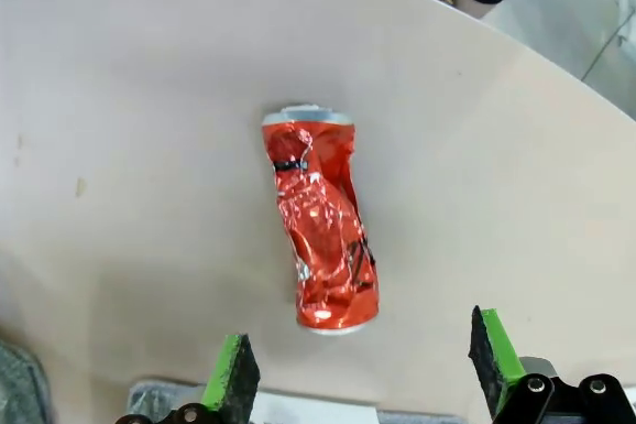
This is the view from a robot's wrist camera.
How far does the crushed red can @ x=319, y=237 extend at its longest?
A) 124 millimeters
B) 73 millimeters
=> A) 124 millimeters
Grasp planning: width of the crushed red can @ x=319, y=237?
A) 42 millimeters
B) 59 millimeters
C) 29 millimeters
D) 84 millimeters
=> A) 42 millimeters
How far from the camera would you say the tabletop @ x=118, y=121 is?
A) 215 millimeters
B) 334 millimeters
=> A) 215 millimeters
